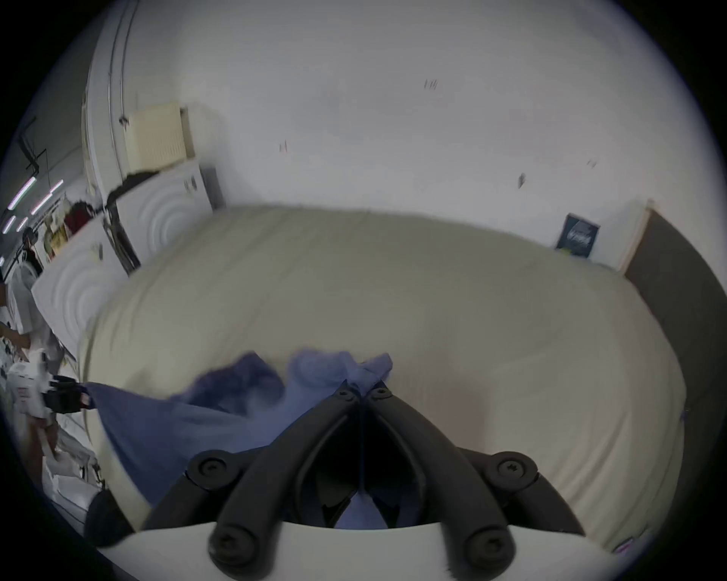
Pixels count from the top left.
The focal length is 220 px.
What's the camera's distance to the point at (477, 414)? Measure in cm.

23.3 centimeters

The point at (181, 222) to the point at (412, 204), how far? Measure in cm.

122.4 centimeters

Can you tell how far the point at (181, 222) is from the camera? Measure in cm.

88.6 centimeters

Distance of the point at (495, 344) from the lens? Measure in cm.

31.1 centimeters

